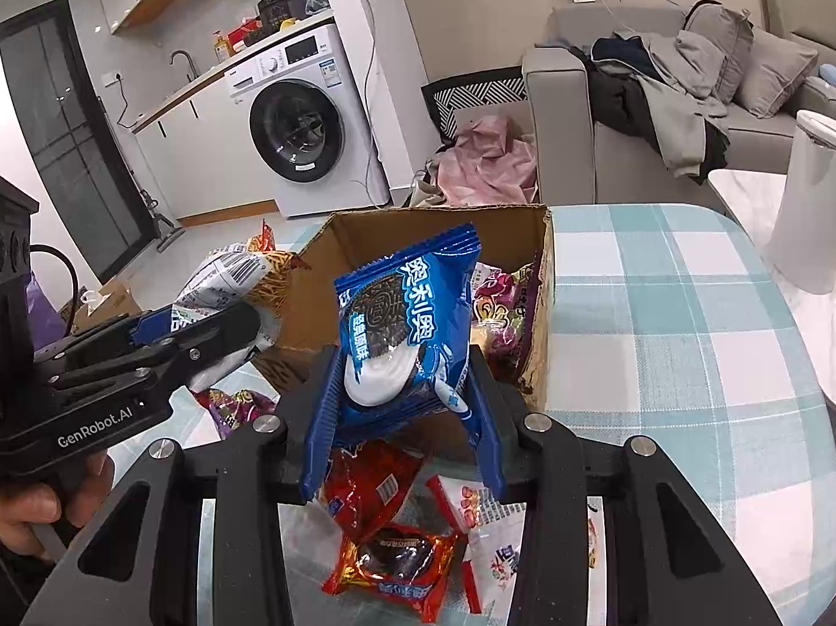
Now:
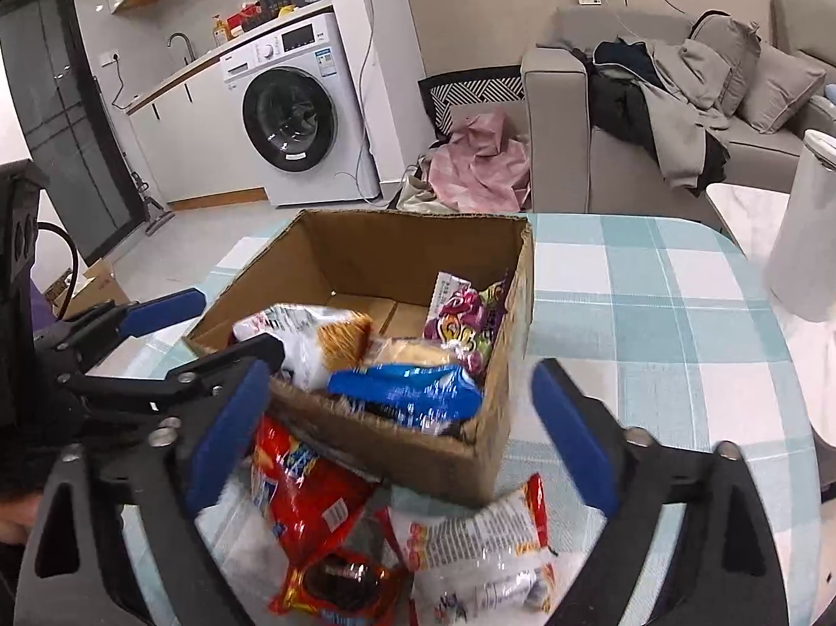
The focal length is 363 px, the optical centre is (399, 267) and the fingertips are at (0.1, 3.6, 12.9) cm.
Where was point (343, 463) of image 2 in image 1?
[391, 441]
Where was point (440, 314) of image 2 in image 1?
[475, 296]
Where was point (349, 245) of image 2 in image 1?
[380, 242]
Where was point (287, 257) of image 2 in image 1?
[321, 258]
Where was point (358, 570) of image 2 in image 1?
[411, 541]
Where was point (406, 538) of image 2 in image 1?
[459, 500]
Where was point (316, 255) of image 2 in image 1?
[347, 255]
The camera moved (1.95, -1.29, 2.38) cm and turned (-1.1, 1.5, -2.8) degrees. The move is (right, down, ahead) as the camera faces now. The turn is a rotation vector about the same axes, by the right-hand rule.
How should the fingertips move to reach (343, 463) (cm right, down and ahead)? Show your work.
Match in image 1: (391, 441)
Lens distortion: too large to triangulate
Depth ≈ 21.6 cm
Right of the camera ≈ -3.8 cm
Down from the camera ≈ 13.2 cm
From the fingertips = (right, down, depth) − fingertips = (-3.8, 13.2, 21.6) − (0.1, 3.6, 12.9) = (-3.9, 9.6, 8.7) cm
Would closing now pinch that exact spot? no
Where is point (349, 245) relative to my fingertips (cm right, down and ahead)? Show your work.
Match in image 1: (380, 242)
Lens distortion: small
Corrected for the turn = (380, 242) rotated by (1.1, -1.5, 2.8) degrees = (372, 234)
Shift in x = 372 − 349 = 23 px
Pixels from centre = 372 − 399 = -27 px
Depth = (focal length × move right − pixels from centre × move ahead) / shift = (363 × 1.95 − (-27) × 2.38) / 23 = (707.85 − (-64.26)) / 23 = 772.11 / 23 = 33.6 cm
Right of the camera = (x − centre x) × depth / focal length = (349 − 399) × 33.6 / 363 = -4.6 cm
Down from the camera = (y − centre y) × depth / focal length = (245 − 267) × 33.6 / 363 = -2.0 cm
From the fingertips = (right, down, depth) − fingertips = (-4.6, -2.0, 33.6) − (0.1, 3.6, 12.9) = (-4.7, -5.6, 20.7) cm
Would closing now pinch that exact spot? no
